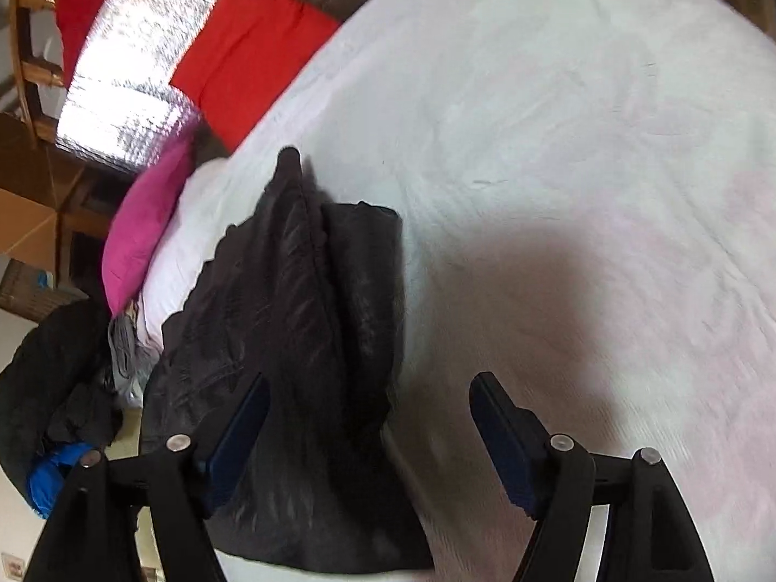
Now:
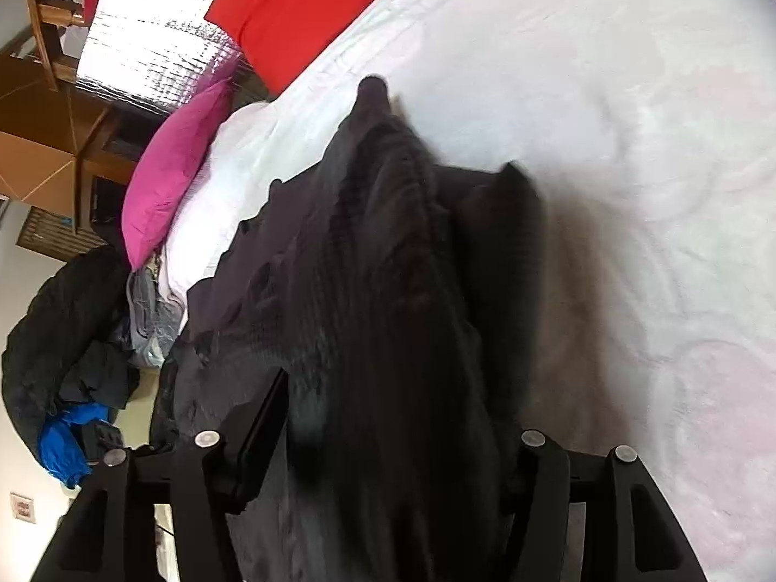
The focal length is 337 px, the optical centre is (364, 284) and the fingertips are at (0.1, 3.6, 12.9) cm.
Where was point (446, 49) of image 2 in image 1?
[346, 101]
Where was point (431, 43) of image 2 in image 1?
[335, 100]
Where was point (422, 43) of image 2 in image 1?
[329, 100]
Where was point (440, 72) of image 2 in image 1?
[338, 127]
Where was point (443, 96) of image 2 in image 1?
[338, 149]
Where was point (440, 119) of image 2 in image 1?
[334, 170]
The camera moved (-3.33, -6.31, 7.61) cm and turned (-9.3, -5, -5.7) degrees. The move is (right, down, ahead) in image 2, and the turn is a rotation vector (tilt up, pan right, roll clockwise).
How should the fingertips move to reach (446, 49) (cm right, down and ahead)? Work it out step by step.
Same point in image 1: (346, 101)
Lens distortion: too large to triangulate
Estimated depth ≈ 19.6 cm
Right of the camera ≈ 6.0 cm
Down from the camera ≈ -17.1 cm
From the fingertips = (right, down, depth) - fingertips = (6.0, -17.1, 19.6) - (0.1, 3.6, 12.9) = (5.9, -20.7, 6.7) cm
Between the fingers? no
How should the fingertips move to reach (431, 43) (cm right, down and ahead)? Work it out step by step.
Same point in image 1: (335, 100)
Lens distortion: too large to triangulate
Estimated depth ≈ 21.1 cm
Right of the camera ≈ 5.2 cm
Down from the camera ≈ -19.0 cm
From the fingertips = (right, down, depth) - fingertips = (5.2, -19.0, 21.1) - (0.1, 3.6, 12.9) = (5.1, -22.6, 8.2) cm
Between the fingers? no
